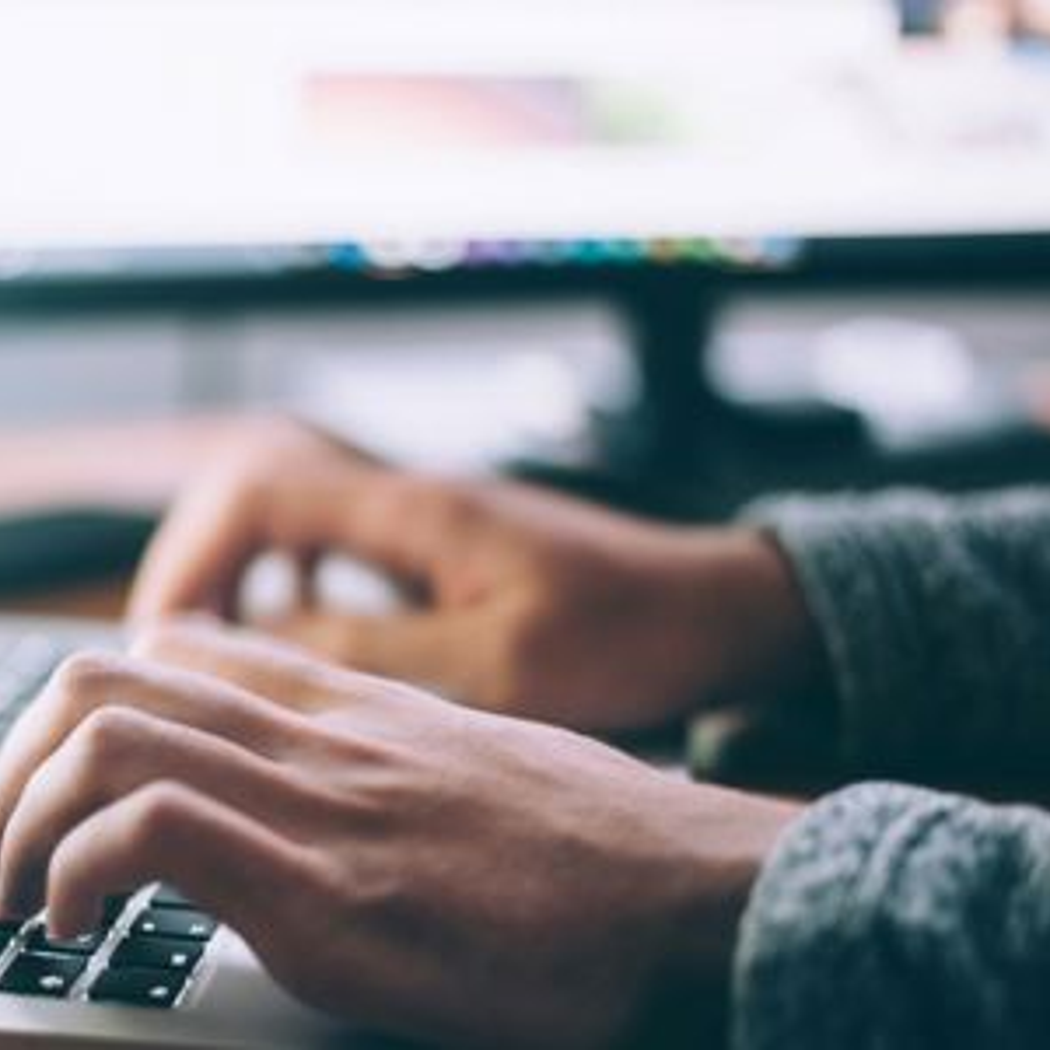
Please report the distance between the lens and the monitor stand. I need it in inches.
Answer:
42.8 in or so.
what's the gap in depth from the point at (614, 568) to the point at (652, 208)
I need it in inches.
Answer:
Estimated 7.4 in.
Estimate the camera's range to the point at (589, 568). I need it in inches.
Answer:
Around 32.8 in.
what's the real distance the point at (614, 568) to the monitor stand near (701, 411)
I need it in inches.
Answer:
10.6 in or so.
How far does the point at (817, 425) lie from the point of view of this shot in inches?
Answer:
42.4 in, roughly.
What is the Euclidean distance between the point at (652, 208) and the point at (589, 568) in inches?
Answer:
Approximately 9.2 in.
